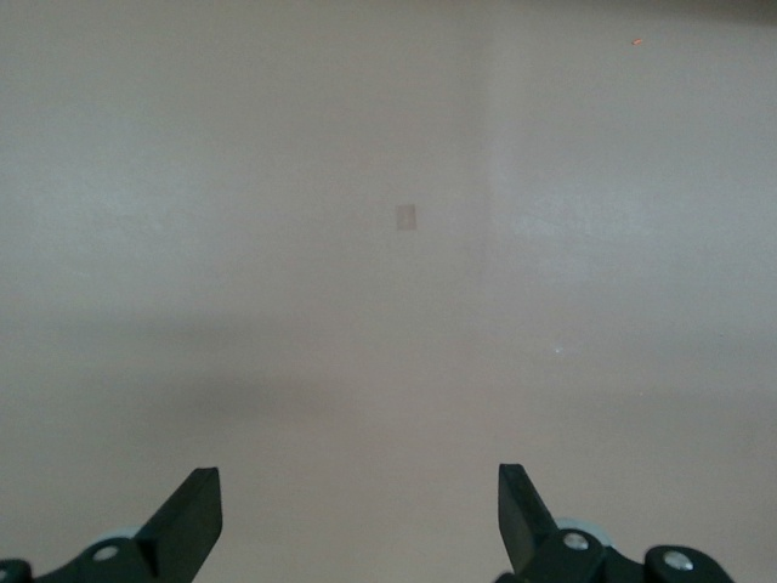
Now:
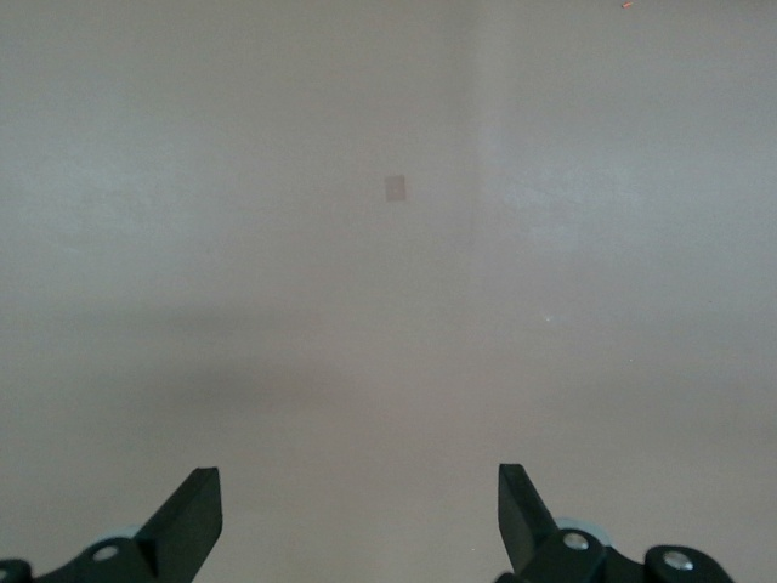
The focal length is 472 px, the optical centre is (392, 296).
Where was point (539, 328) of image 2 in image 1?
[548, 360]
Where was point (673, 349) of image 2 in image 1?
[683, 383]
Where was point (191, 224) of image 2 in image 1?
[200, 249]
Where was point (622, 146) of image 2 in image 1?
[632, 179]
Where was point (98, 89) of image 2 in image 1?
[113, 115]
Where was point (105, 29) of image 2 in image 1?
[122, 57]
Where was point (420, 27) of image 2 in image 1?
[433, 59]
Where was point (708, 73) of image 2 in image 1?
[718, 109]
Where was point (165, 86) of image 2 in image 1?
[179, 113]
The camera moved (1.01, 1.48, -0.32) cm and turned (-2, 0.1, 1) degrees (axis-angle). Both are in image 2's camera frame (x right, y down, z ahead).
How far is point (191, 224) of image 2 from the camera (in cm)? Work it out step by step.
Same point in image 1: (200, 249)
Lens distortion: small
Without the rotation = (200, 249) rotated by (2, -0.1, -1) degrees = (197, 236)
Shift in y = 236 − 224 = 12 px
Pixels from centre = 236 − 296 = -60 px
Depth = (focal length × move down − pixels from centre × move ahead) / shift = (472 × 1.48 − (-60) × (-0.32)) / 12 = (698.56 − 19.2) / 12 = 679.36 / 12 = 56.6 cm
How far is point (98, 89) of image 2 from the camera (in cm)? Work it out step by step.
Same point in image 1: (113, 115)
Lens distortion: small
Without the rotation = (113, 115) rotated by (2, -0.1, -1) degrees = (105, 101)
Shift in y = 101 − 89 = 12 px
Pixels from centre = 101 − 296 = -195 px
Depth = (focal length × move down − pixels from centre × move ahead) / shift = (472 × 1.48 − (-195) × (-0.32)) / 12 = (698.56 − 62.4) / 12 = 636.16 / 12 = 53.0 cm
